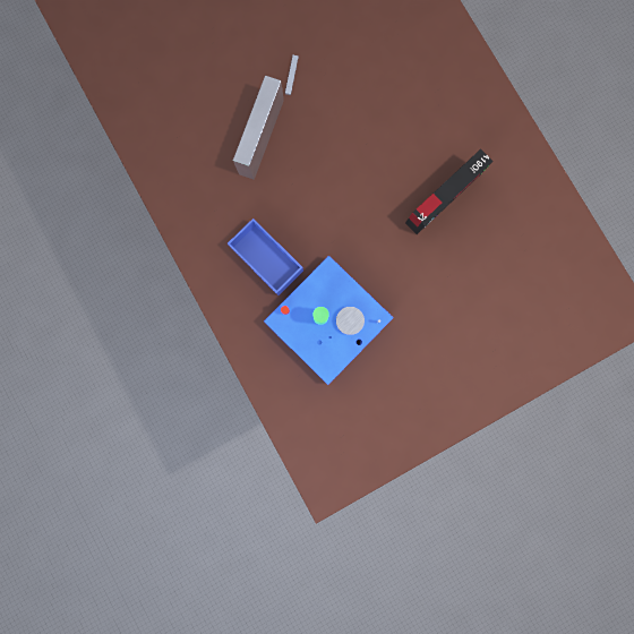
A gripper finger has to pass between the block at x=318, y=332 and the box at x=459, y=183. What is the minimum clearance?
14.8 centimeters
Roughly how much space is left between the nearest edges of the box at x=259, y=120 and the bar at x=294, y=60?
1.3 centimeters
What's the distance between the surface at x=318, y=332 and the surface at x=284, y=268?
13.7 centimeters
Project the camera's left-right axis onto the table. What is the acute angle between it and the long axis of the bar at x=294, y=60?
79°
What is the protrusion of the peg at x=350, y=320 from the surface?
1.2 centimeters
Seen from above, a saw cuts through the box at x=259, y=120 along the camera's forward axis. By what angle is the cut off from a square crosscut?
71°
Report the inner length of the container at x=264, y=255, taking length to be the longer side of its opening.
11.9 centimeters
